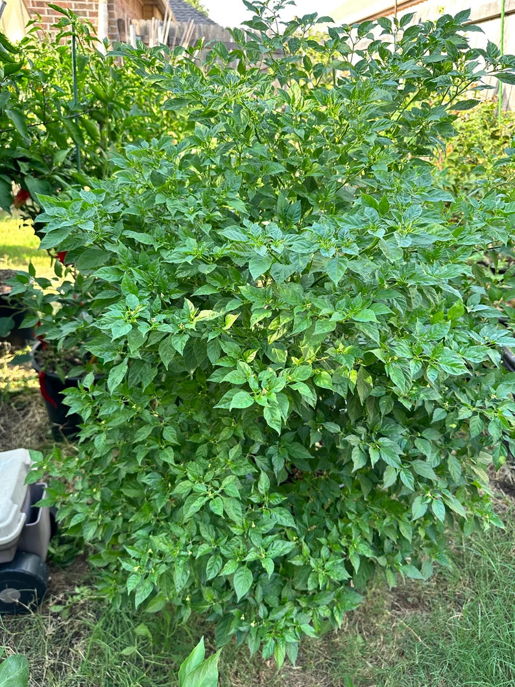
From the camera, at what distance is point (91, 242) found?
1.28 meters

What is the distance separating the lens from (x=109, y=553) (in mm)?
1688

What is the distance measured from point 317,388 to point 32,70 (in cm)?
176

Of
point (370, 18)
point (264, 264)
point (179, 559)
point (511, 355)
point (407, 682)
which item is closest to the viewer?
point (264, 264)

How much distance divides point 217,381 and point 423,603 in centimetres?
140

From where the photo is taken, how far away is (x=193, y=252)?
1.18m

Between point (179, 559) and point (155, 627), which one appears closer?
point (179, 559)

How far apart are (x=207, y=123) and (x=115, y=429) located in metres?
0.88

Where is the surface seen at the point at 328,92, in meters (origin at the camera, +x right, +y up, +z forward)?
(0.19, 0.68, 1.49)

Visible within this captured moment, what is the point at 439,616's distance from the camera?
6.19 feet

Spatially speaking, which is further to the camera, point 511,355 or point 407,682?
point 511,355

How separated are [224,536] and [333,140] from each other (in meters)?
1.10

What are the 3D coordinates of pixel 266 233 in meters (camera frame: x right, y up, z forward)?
(0.02, 0.23, 1.14)

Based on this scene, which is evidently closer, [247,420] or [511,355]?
[247,420]

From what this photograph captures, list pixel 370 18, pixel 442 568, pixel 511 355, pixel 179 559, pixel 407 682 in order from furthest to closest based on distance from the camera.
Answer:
pixel 370 18
pixel 511 355
pixel 442 568
pixel 407 682
pixel 179 559

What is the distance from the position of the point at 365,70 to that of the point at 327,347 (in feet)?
2.91

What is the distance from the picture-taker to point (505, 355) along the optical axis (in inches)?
110

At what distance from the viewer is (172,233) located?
4.74 ft

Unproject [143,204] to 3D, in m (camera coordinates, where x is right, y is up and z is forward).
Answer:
(-0.29, 0.36, 1.39)

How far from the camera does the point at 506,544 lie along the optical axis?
2.12 meters

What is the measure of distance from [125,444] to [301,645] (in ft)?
3.05

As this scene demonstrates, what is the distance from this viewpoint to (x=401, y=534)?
1.61 m

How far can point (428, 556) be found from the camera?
173 centimetres
